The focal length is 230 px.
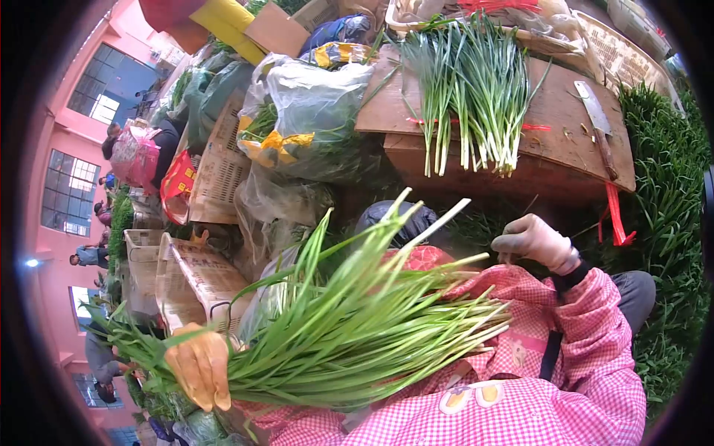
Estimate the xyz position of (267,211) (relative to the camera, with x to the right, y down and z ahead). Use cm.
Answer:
(-33.6, -3.8, 69.0)

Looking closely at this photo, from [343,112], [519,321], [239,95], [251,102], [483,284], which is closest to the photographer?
[519,321]

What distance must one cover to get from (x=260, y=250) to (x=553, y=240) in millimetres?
947

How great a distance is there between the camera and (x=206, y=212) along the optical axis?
799mm

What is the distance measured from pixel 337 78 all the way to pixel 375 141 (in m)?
0.23

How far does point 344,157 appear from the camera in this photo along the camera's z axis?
2.059 ft

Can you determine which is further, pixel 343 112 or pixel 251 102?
pixel 251 102

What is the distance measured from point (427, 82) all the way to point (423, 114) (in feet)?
0.29

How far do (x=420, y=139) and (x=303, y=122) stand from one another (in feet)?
0.95

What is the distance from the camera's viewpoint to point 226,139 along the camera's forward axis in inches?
31.60

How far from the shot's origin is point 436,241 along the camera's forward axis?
67.0cm

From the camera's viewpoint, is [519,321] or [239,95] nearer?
[519,321]

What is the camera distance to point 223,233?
3.397 ft

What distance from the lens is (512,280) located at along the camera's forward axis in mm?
402

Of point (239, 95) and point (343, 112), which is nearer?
point (343, 112)

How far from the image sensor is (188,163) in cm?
76.6

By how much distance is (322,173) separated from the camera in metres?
0.69

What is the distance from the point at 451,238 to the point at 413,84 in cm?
44.6

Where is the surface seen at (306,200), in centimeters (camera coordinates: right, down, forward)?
(-21.1, -7.4, 71.7)

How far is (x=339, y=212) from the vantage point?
91.6 centimetres

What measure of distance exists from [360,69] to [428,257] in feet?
1.61

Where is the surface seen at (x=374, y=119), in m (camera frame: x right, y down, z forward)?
(0.007, -0.250, 0.510)

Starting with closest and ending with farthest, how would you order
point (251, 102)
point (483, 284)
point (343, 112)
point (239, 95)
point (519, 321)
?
point (519, 321) → point (483, 284) → point (343, 112) → point (251, 102) → point (239, 95)
